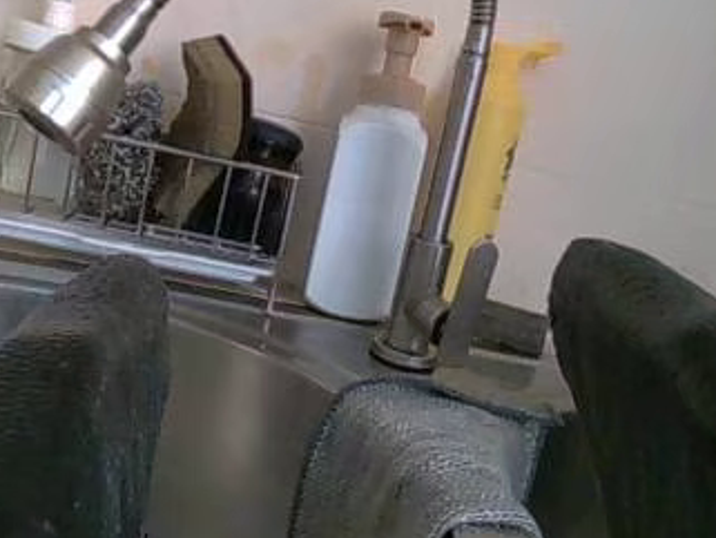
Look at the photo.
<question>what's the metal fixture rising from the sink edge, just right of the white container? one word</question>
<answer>Faucet</answer>
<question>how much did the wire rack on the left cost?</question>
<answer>Can't tell the rack's price from a photo.</answer>
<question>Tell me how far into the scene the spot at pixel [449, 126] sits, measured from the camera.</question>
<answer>Relative to the camera, the spot at pixel [449, 126] sits at a depth of 499 mm.</answer>
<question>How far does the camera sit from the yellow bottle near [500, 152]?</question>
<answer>The estimated depth of the yellow bottle near [500, 152] from the camera is 581 mm.</answer>
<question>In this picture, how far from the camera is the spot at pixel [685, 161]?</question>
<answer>Measured from the camera, the spot at pixel [685, 161] is 648 mm away.</answer>
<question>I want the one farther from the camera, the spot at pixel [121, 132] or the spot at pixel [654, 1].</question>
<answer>From the camera's viewpoint, the farther of the spot at pixel [121, 132] and the spot at pixel [654, 1] is the spot at pixel [654, 1].</answer>
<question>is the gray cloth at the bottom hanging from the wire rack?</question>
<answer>No, it's down at the sink, away from the rack.</answer>
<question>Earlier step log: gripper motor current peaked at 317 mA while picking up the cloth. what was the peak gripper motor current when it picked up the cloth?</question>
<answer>317 mA</answer>
